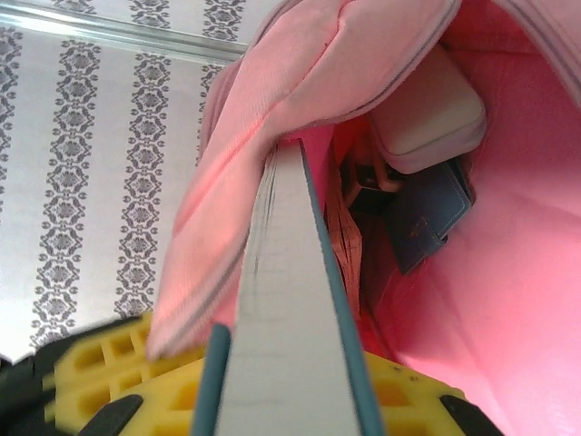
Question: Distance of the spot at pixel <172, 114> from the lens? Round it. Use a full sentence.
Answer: Along the camera's viewing axis, the spot at pixel <172, 114> is 75 centimetres out.

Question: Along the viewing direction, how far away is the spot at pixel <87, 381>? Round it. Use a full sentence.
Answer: The distance between the lens and the spot at pixel <87, 381> is 13 centimetres.

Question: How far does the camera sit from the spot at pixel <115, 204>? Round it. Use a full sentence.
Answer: Seen from the camera, the spot at pixel <115, 204> lies at a depth of 70 centimetres.

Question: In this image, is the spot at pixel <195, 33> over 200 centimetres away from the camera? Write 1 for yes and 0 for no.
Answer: 0

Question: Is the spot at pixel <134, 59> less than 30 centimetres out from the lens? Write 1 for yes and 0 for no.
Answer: 0

